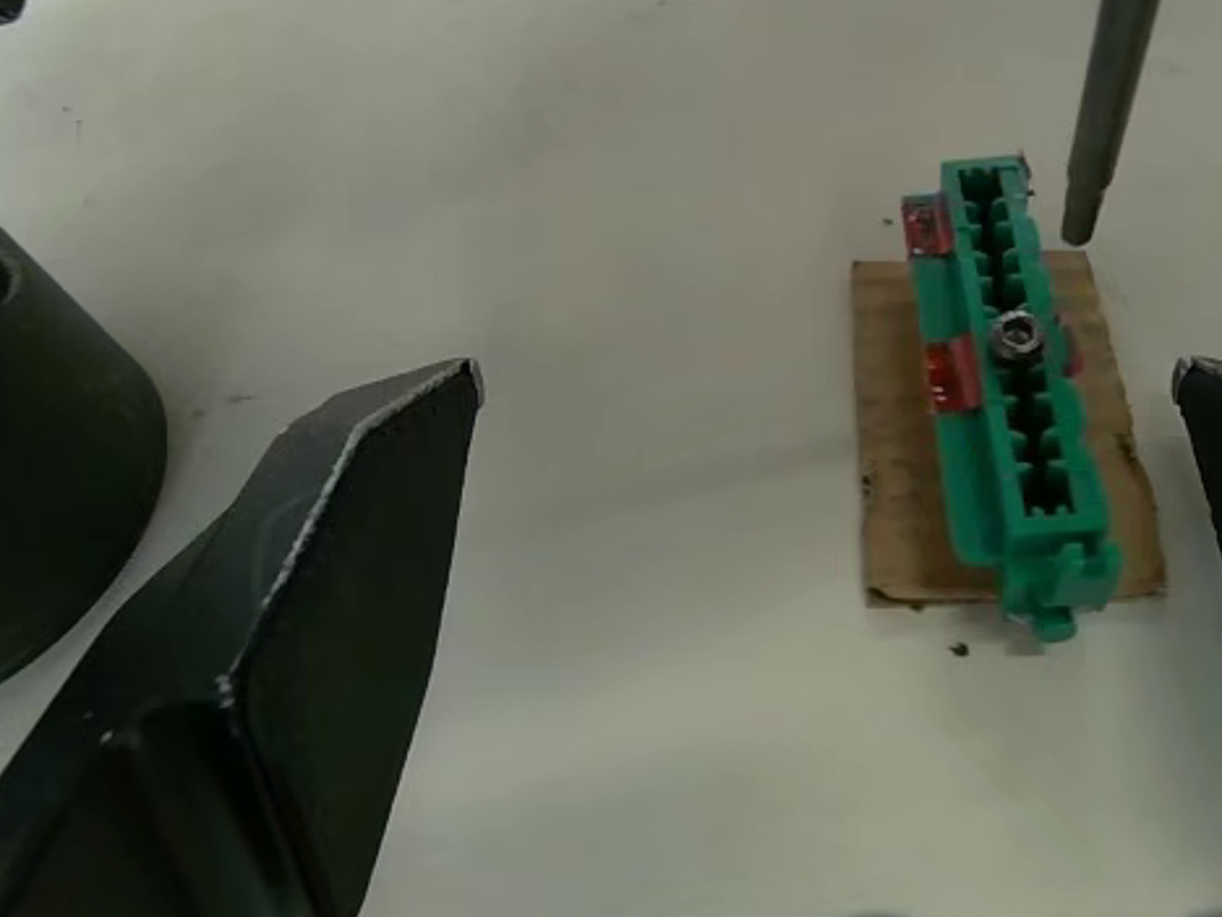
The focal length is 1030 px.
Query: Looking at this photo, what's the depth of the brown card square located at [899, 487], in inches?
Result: 3.8 inches
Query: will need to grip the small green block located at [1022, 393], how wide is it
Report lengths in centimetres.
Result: 1.3 centimetres
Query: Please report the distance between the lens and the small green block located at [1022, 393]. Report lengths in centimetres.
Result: 9.2 centimetres
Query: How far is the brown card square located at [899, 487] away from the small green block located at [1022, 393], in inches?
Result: 0.6 inches
